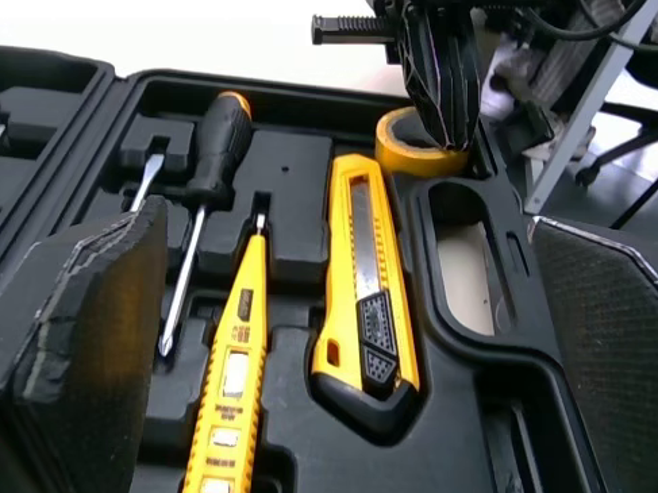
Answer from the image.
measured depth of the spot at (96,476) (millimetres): 65
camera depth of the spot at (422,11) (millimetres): 249
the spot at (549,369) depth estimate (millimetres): 174
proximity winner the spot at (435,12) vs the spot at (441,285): spot at (441,285)
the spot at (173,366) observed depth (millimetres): 166
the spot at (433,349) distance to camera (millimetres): 181
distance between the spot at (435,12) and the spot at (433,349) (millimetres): 161
